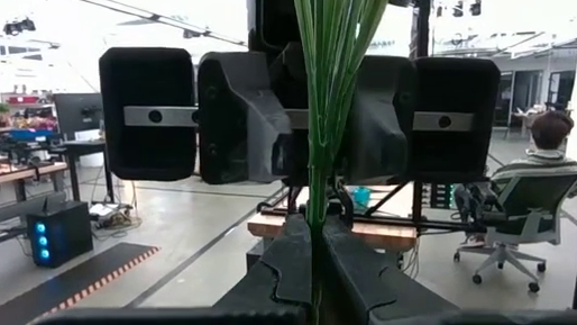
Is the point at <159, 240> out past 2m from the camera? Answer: Yep.
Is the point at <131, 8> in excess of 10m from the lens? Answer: Nope.
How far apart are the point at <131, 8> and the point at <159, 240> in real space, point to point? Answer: 3.4m.
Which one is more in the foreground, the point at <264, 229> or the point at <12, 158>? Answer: The point at <264, 229>.
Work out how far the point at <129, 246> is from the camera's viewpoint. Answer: 3.5m.
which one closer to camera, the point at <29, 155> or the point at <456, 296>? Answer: The point at <456, 296>.
